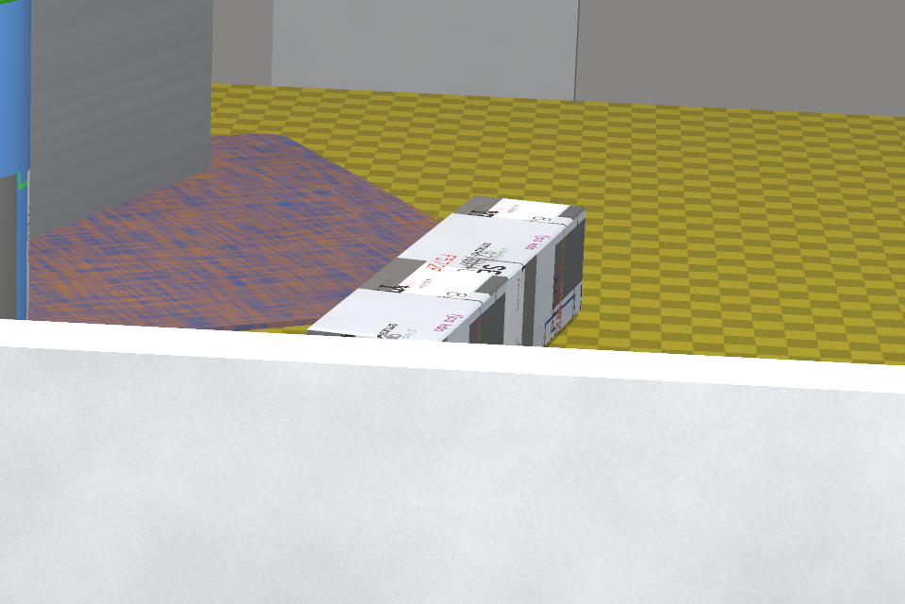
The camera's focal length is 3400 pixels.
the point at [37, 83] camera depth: 1.2 meters
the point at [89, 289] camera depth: 1.2 meters
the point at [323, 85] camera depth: 3.7 meters
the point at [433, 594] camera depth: 0.7 meters
